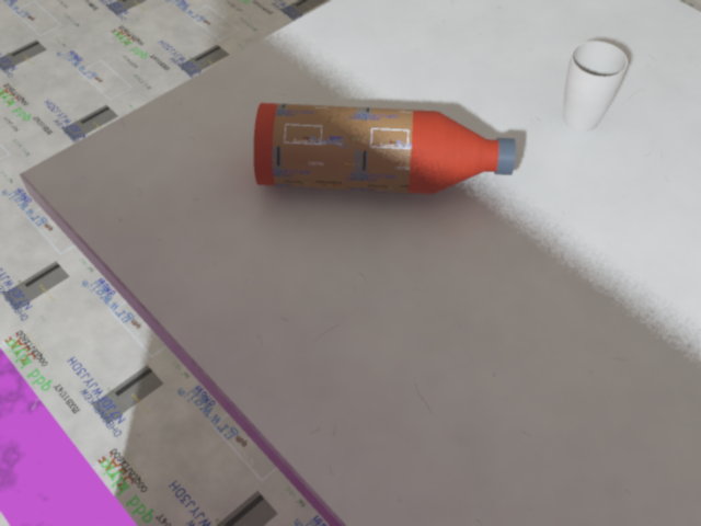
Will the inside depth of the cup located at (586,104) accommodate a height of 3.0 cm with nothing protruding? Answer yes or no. yes
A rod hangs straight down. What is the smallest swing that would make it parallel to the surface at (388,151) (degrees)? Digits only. 44
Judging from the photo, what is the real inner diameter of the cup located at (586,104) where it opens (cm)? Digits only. 4.4
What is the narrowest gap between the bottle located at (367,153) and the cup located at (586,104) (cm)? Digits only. 7.6
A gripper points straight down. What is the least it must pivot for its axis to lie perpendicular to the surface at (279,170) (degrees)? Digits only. 81
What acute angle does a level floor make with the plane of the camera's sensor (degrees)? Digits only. 37
